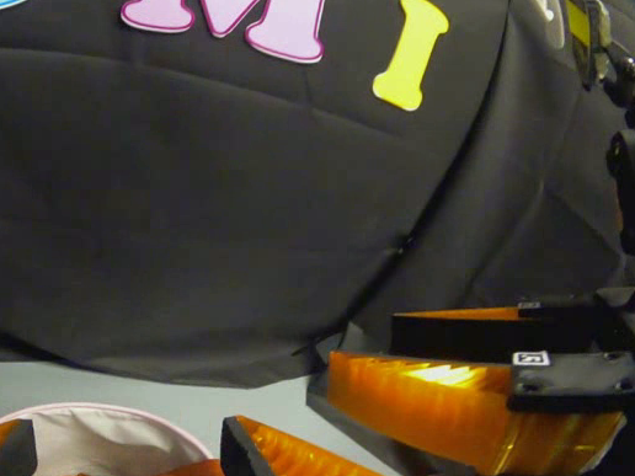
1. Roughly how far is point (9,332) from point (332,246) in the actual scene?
709 millimetres
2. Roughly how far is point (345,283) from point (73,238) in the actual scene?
593 millimetres
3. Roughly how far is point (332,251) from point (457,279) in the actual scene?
401 millimetres
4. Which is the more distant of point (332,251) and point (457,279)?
point (457,279)
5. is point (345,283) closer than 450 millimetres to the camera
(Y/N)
N
